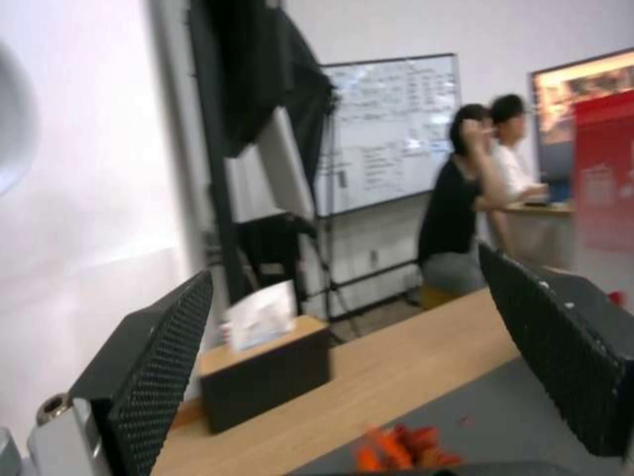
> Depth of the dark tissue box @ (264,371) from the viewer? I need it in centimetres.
53 centimetres
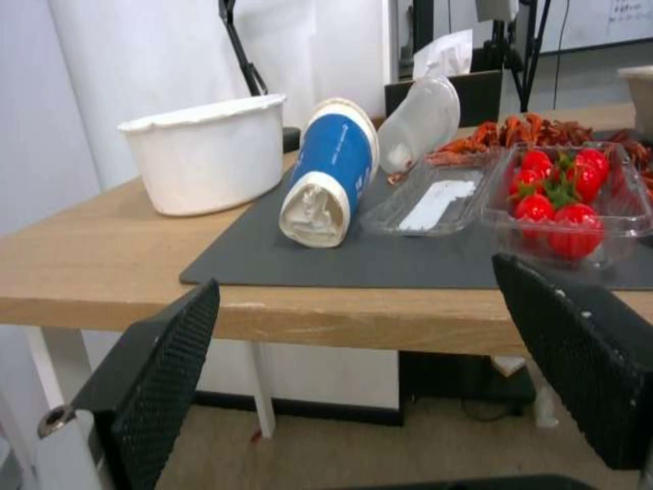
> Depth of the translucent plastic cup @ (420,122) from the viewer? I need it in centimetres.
47 centimetres
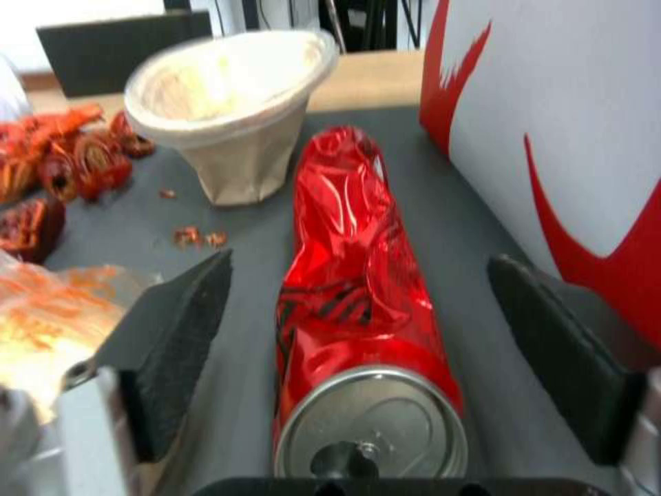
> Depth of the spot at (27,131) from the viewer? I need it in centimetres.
29 centimetres
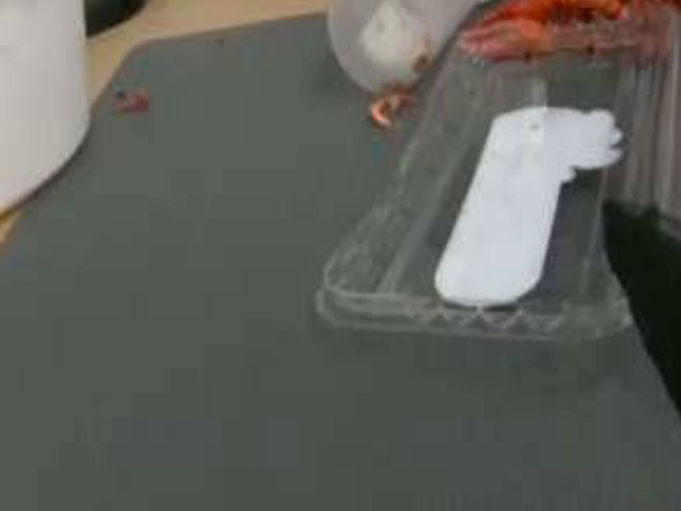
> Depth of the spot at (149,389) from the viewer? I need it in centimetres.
24 centimetres
